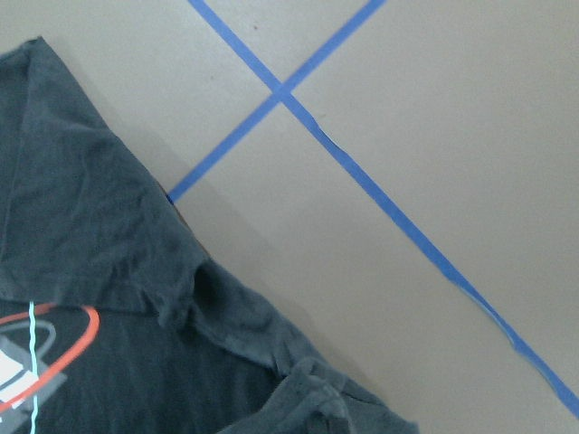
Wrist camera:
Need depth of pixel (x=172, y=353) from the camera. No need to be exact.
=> 11 inches
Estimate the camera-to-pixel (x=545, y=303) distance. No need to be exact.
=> 12 inches
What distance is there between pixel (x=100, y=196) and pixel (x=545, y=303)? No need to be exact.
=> 13 inches
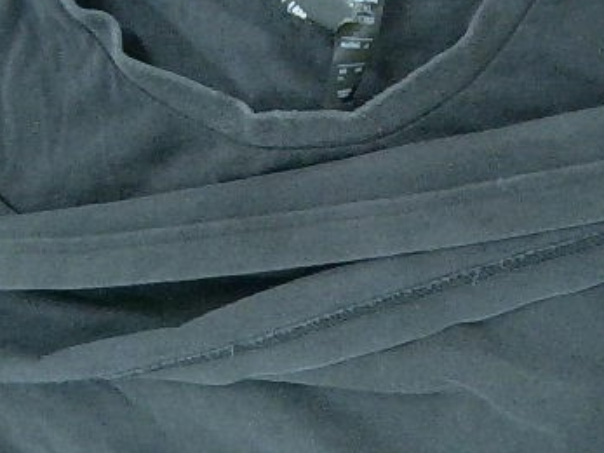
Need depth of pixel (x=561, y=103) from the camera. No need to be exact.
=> 10 inches
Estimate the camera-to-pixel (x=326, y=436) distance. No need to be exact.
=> 11 inches
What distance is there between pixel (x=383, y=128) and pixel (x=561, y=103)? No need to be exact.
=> 2 inches
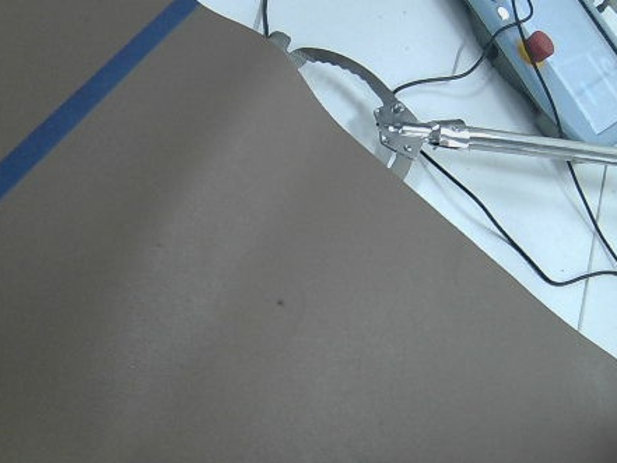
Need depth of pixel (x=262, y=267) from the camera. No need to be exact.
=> 12 inches
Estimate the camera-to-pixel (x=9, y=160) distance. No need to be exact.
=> 10 inches
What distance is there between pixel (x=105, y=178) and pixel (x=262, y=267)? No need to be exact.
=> 3 inches
